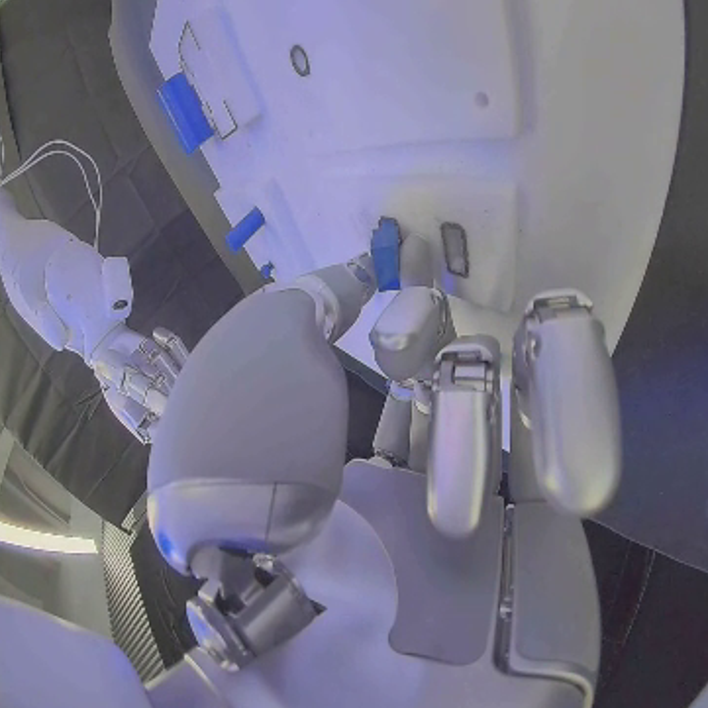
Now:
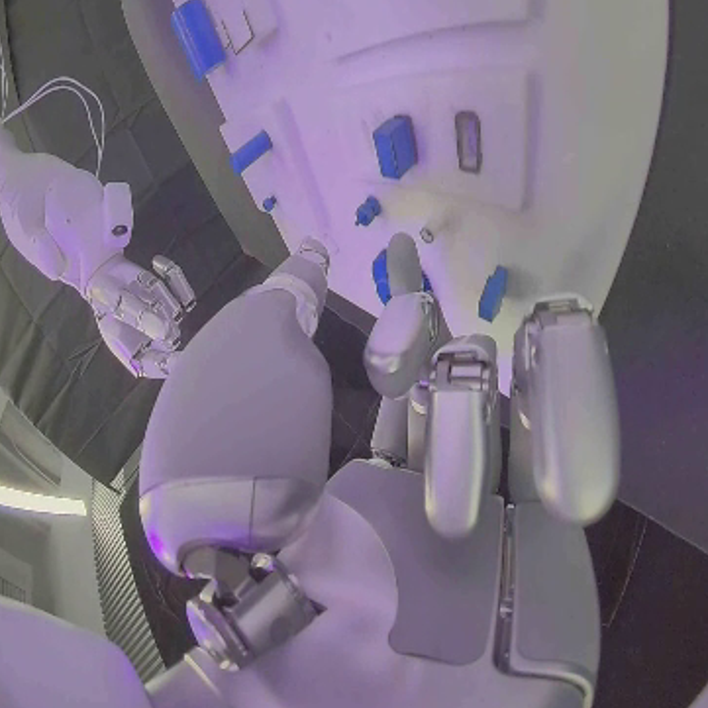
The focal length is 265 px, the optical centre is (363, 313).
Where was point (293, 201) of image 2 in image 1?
[289, 271]
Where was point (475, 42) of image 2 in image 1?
[460, 152]
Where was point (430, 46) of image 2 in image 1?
[414, 152]
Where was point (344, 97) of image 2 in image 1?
[331, 189]
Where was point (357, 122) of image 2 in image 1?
[347, 216]
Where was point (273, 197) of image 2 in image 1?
[271, 263]
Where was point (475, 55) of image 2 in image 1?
[461, 166]
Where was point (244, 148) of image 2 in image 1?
[239, 225]
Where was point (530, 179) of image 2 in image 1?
[518, 282]
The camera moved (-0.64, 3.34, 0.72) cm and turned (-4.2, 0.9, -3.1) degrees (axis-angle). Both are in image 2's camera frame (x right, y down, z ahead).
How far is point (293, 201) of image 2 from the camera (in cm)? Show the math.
Same point in image 1: (289, 271)
Lens distortion: too large to triangulate
Depth by eye ≈ 25.6 cm
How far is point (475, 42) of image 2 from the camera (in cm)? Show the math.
Same point in image 1: (460, 152)
Lens distortion: too large to triangulate
Depth by eye ≈ 8.0 cm
